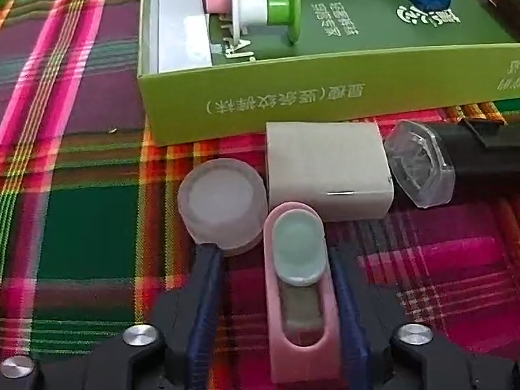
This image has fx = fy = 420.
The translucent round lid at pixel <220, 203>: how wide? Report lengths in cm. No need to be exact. I'd estimate 3cm.
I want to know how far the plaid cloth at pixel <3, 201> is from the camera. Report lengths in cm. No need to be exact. 14cm from the camera.
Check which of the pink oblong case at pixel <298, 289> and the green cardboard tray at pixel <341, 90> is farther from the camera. It's the green cardboard tray.
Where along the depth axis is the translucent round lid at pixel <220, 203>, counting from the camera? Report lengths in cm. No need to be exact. Looks like 12cm.
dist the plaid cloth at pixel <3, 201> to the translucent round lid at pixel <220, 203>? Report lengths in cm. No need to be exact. Best guess: 9cm.
